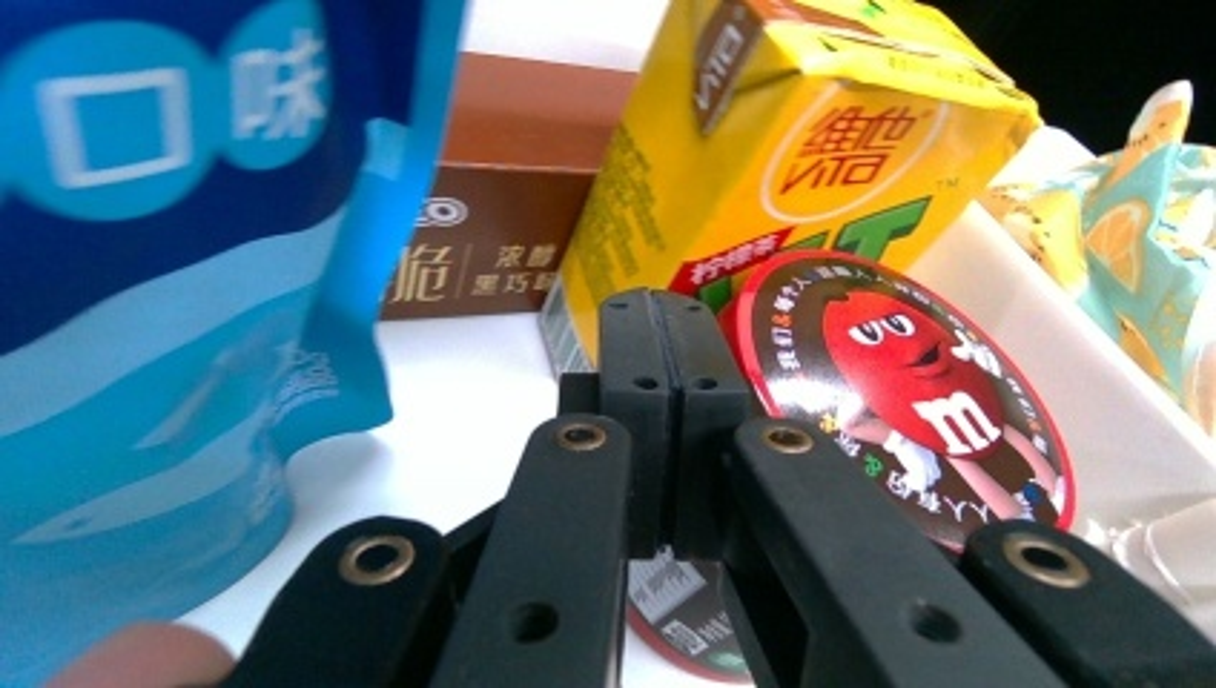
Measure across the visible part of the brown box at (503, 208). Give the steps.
True size ≈ 7.4 cm
Edges: (469, 314), (550, 63)
Apparent size = √((550 - 469)² + (314 - 63)²) = 264 px
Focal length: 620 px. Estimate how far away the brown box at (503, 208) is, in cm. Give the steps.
Depth = focal length × true size / apparent size = 620 × 7.4 / 264 = 17.4 cm
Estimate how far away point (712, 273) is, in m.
0.12
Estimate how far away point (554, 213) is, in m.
0.15
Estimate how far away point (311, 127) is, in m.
0.07
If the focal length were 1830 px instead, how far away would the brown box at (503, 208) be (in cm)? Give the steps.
Depth = focal length × true size / apparent size = 1830 × 7.4 / 264 = 51.3 cm
